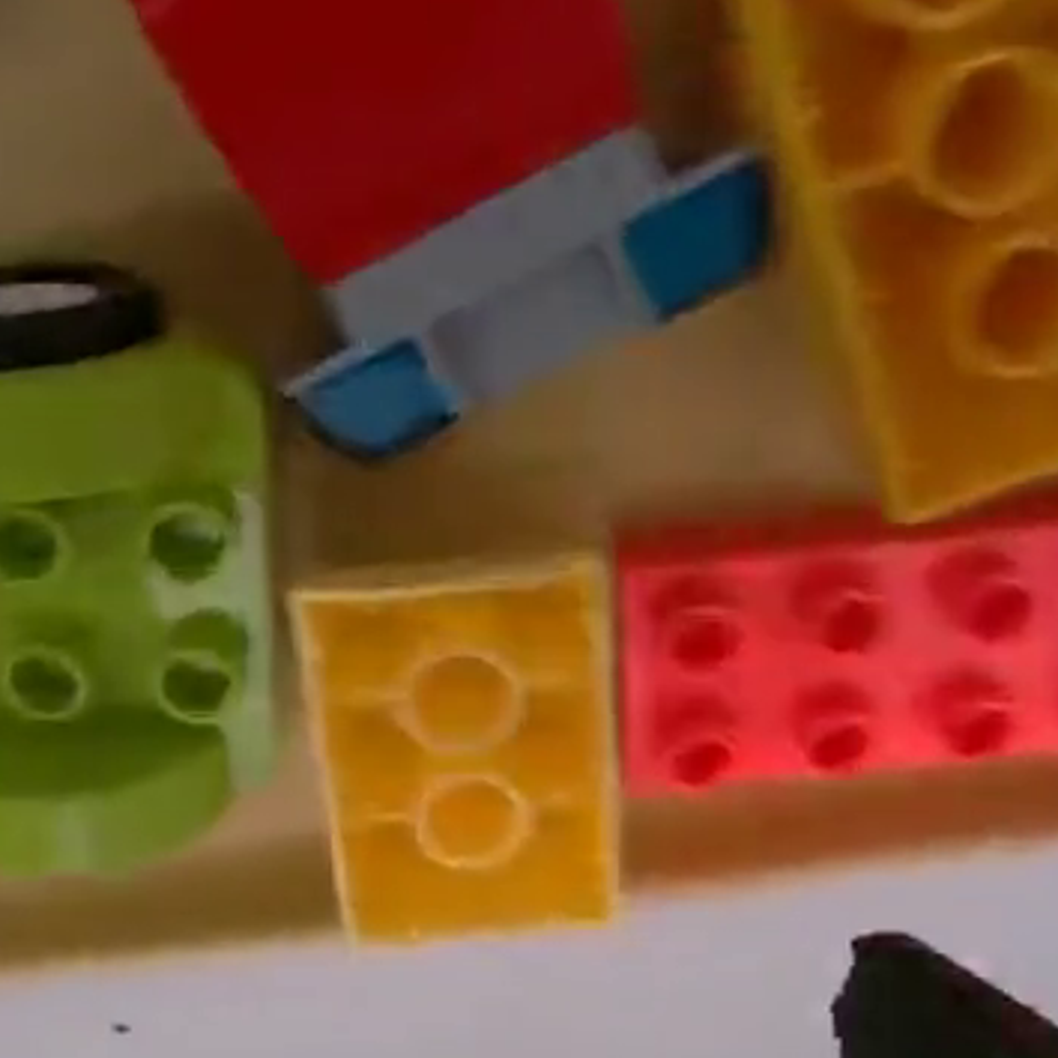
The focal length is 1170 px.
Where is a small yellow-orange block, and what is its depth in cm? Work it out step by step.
Location: (458, 754)
Edges: (324, 765), (612, 736)
Size in the image = sqrt((612 - 324)^2 + (765 - 736)^2) = 289 px
Real size: about 3.1 cm
Depth = focal length * real size / size in the image = 1170 * 3.1 / 289 = 12.6 cm
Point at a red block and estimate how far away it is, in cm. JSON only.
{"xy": [907, 638], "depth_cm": 13.2}
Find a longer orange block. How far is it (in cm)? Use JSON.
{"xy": [990, 138], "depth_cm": 9.9}
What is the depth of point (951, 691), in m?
0.135
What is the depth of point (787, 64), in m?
0.095
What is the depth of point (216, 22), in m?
0.090
